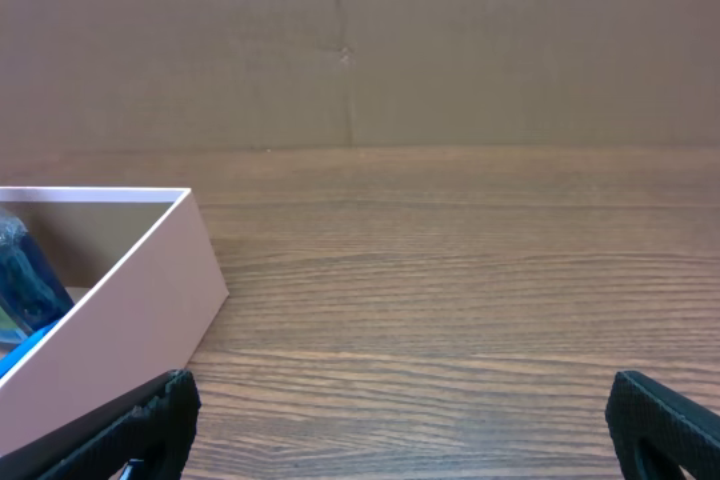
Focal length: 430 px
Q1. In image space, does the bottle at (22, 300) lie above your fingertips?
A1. yes

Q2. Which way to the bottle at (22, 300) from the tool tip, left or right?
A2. left

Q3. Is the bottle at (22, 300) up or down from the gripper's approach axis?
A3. down

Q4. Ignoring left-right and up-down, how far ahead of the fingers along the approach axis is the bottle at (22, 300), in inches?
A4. 7.0 inches

